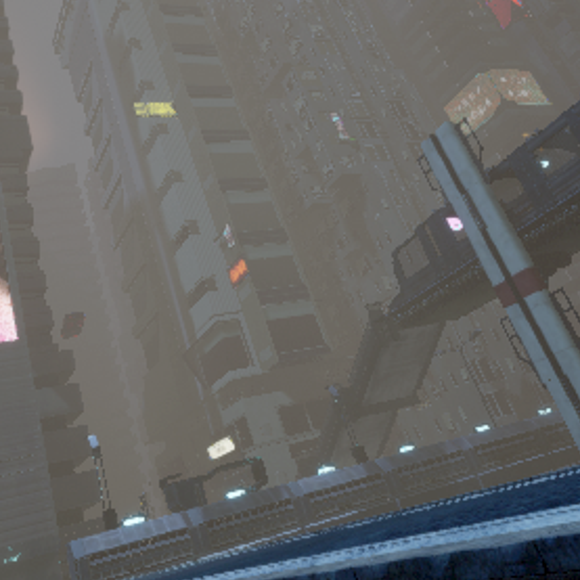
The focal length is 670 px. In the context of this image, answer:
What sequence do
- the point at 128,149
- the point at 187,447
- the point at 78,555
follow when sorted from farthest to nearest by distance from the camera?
1. the point at 128,149
2. the point at 187,447
3. the point at 78,555

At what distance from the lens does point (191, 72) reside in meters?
69.9

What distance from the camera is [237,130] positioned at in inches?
2720

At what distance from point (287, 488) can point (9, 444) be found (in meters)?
17.3

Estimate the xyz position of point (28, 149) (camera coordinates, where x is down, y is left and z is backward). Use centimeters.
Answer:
(-1195, 2241, -5327)

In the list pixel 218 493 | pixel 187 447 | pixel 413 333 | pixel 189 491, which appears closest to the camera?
pixel 189 491

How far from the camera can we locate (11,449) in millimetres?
40875

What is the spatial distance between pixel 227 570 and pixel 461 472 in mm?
37368

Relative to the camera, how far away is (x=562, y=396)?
31.8m

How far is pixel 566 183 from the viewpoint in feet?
102

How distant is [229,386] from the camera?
6196 centimetres

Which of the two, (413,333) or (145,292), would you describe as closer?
(413,333)

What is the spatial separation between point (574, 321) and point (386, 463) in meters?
55.4

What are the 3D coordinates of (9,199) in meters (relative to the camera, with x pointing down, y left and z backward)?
(-7.27, 22.88, -50.94)

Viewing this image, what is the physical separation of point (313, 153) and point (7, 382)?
1753 inches

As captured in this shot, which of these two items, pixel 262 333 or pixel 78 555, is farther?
pixel 262 333

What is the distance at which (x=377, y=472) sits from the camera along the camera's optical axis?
133ft

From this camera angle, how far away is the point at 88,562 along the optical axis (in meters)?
31.0

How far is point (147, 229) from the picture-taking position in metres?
72.7

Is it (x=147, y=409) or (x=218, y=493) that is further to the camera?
(x=147, y=409)

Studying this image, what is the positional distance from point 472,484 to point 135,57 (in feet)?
175

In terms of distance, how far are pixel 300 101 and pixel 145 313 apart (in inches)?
1181

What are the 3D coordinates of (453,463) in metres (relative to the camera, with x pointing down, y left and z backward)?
(9.75, -8.96, -43.61)
